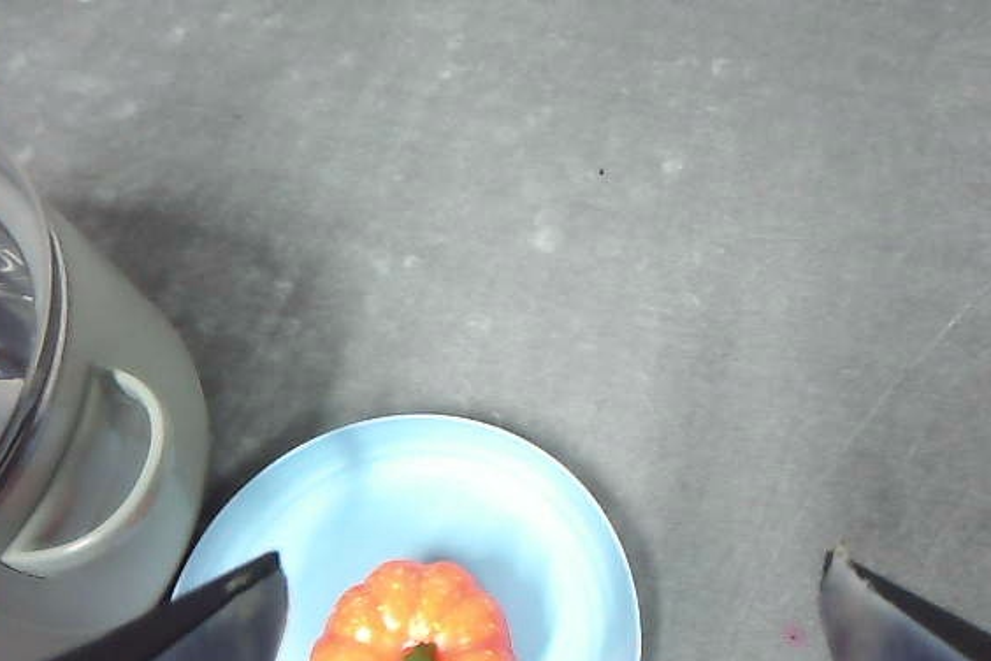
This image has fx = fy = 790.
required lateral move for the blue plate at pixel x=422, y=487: left
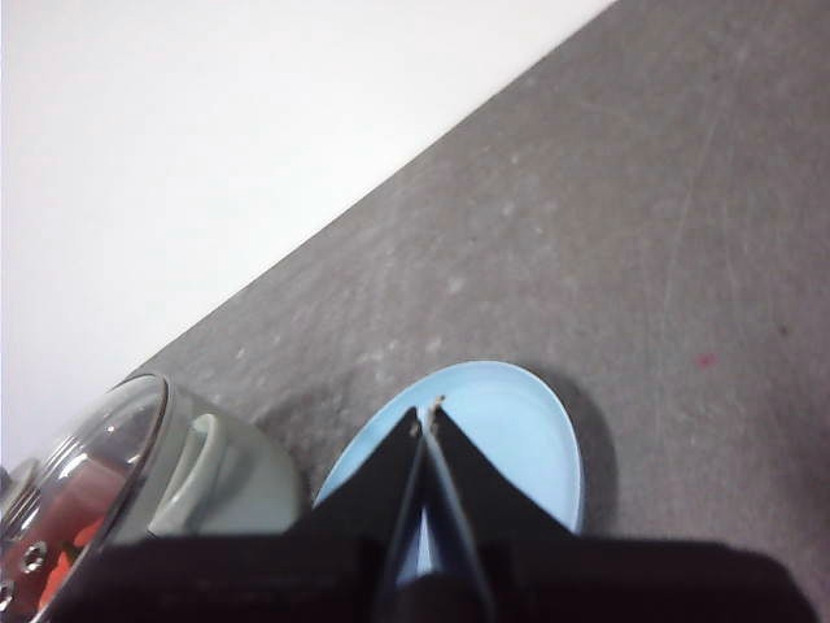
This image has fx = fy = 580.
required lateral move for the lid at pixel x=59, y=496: left
